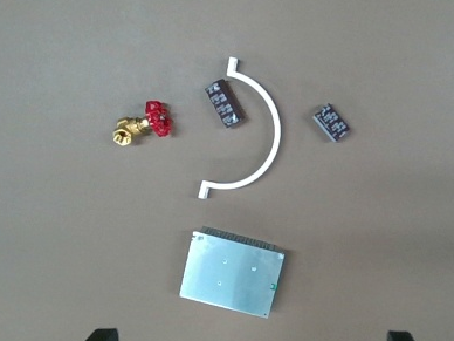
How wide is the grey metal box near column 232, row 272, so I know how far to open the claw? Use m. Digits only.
0.129
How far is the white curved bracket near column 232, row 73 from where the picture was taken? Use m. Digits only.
0.611
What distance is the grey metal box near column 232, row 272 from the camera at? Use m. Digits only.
0.633
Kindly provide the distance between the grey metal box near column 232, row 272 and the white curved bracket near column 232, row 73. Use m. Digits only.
0.273
